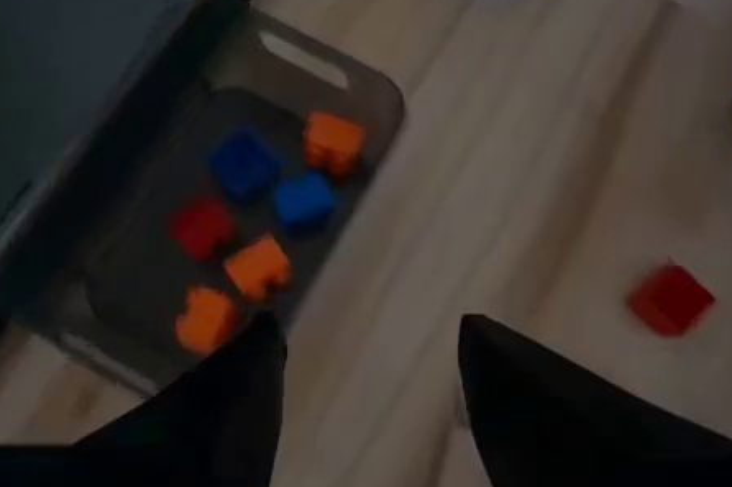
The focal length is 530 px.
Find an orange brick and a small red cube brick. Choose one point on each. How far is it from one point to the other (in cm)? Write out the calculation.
Orange brick: at (258, 264), depth ≈ 29.5 cm
Small red cube brick: at (672, 300), depth ≈ 30.9 cm
Gap in the image plane ≈ 24.1 cm
Depth gap = 30.9 - 29.5 = 1.4 cm
Straight-line distance = √(gap in the image plane² + depth gap²) = √(24.1² + 1.4²) = 24.1 cm
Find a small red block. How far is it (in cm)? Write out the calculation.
Location: (204, 230)
Opposite edges: (181, 243), (225, 211)
Apparent size = √((225 - 181)² + (243 - 211)²) = 54 px
Real size ≈ 3.0 cm
Depth = focal length · real size / apparent size = 530 · 3.0 / 54 = 29.4 cm
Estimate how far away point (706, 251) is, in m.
0.339
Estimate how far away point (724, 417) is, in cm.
31.8
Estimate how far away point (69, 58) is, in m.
1.290
